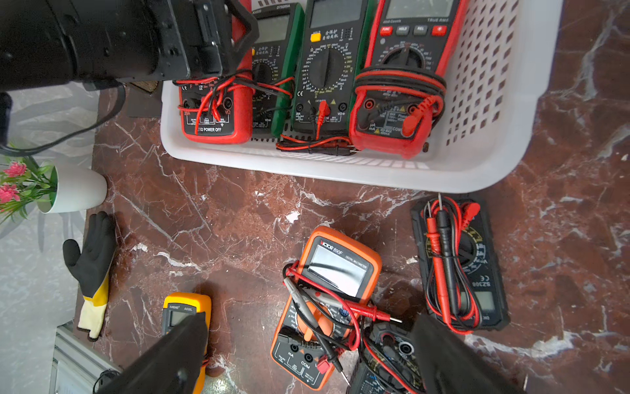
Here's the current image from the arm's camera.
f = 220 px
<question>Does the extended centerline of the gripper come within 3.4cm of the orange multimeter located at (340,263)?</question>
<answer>No</answer>
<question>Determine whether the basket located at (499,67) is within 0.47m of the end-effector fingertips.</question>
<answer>Yes</answer>
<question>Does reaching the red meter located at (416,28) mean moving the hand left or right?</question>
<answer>right</answer>
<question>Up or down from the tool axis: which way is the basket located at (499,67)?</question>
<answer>up</answer>
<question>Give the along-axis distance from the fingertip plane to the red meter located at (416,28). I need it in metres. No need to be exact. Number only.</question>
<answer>0.19</answer>
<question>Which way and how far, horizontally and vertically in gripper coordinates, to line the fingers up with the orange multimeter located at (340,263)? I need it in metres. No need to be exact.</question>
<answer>0.03 right; 0.07 down</answer>
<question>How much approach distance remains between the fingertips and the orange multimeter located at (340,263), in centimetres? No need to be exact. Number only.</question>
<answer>12</answer>
